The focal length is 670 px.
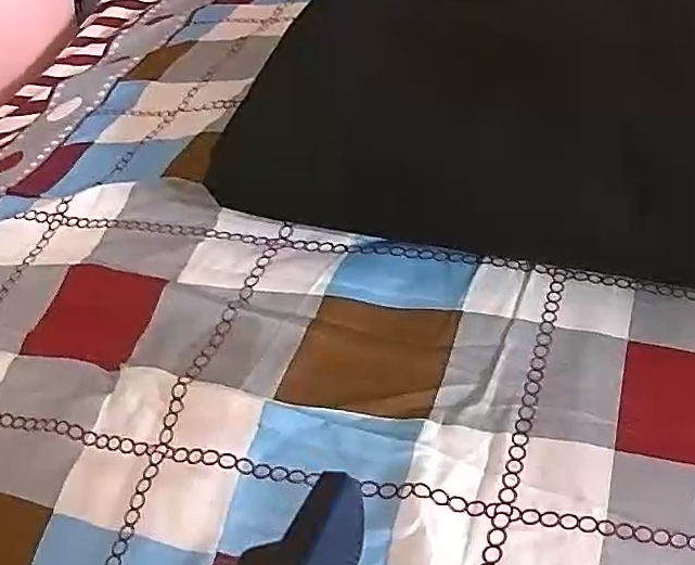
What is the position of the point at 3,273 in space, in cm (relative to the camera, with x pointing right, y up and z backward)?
(-21.9, 0.7, -38.1)

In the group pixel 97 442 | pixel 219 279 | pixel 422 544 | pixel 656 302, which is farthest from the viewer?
pixel 219 279

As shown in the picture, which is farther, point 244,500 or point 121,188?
point 121,188

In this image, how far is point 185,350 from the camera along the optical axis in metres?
0.325

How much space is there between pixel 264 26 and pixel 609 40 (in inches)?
12.73

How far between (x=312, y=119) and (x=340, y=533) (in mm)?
281

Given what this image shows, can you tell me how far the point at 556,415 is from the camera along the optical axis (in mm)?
285

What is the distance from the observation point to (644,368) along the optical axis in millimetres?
298

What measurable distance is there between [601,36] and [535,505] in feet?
0.924

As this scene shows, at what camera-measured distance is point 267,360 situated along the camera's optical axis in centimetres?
31.7

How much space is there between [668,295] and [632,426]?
0.092 metres

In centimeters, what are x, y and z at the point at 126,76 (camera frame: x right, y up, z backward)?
(-19.9, 17.3, -53.8)

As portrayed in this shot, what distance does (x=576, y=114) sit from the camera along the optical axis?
331mm

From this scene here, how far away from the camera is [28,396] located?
0.314 meters

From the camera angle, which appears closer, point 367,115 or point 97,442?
point 97,442

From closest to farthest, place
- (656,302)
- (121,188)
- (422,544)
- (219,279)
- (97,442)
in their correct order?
(422,544)
(97,442)
(656,302)
(219,279)
(121,188)

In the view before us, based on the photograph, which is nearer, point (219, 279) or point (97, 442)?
point (97, 442)

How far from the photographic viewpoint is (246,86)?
0.505 metres

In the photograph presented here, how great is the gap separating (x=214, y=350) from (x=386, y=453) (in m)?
0.102

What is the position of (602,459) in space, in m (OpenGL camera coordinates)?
(0.108, -0.077, -0.266)

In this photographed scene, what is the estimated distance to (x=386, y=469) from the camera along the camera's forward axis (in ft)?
0.892

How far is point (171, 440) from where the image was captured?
29.0cm

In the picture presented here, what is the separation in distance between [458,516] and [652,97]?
247 millimetres
